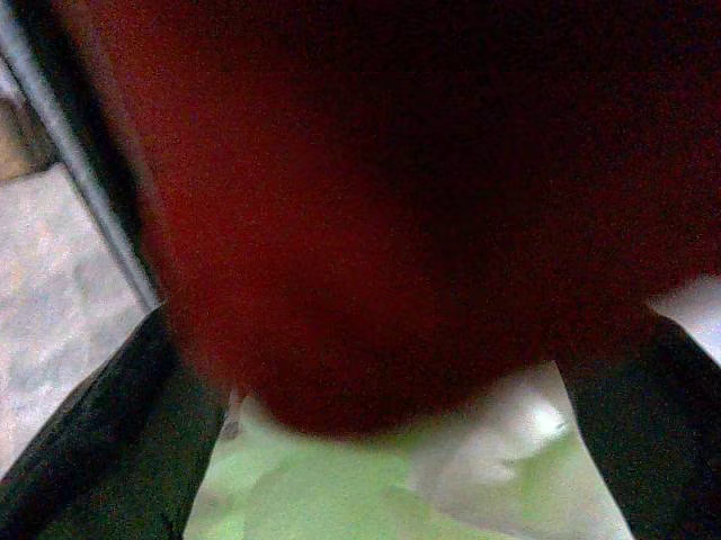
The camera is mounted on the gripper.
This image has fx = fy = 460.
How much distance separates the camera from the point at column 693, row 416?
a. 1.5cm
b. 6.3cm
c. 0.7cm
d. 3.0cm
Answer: b. 6.3cm
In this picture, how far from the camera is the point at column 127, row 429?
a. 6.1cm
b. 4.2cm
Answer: a. 6.1cm
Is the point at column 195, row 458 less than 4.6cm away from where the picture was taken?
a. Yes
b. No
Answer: b. No
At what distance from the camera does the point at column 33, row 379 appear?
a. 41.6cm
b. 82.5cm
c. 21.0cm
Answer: b. 82.5cm
